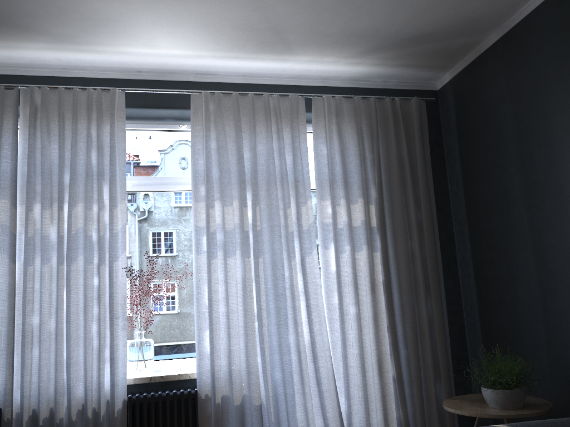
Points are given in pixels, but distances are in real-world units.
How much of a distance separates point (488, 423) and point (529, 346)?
31.6 inches

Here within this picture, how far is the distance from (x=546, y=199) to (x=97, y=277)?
9.26 feet

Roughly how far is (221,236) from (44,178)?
1.19 meters

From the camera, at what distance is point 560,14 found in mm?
2823

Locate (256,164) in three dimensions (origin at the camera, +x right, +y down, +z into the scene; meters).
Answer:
(-0.20, -0.40, 3.48)

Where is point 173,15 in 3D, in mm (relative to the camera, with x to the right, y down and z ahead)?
(-665, -1235, 2955)

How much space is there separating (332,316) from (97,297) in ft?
5.12

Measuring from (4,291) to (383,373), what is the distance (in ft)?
8.28

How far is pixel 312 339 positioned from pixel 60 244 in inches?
68.4

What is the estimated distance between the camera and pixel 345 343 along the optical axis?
3.38 m

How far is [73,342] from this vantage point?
303 centimetres

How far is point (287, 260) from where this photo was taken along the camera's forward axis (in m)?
3.42

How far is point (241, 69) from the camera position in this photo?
12.1 feet

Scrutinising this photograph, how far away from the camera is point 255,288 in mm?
3330

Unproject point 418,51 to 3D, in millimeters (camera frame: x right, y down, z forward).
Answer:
(970, -1233, 3577)

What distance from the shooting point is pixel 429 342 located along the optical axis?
3499 millimetres

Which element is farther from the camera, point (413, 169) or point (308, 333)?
point (413, 169)

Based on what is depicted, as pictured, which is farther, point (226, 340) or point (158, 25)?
point (226, 340)

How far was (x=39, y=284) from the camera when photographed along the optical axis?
3.09 m

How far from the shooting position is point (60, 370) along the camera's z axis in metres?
2.99

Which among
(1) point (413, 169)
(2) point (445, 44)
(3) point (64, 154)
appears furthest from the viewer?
(1) point (413, 169)

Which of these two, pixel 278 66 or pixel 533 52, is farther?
pixel 278 66

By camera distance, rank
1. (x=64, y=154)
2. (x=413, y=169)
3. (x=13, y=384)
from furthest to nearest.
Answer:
(x=413, y=169)
(x=64, y=154)
(x=13, y=384)
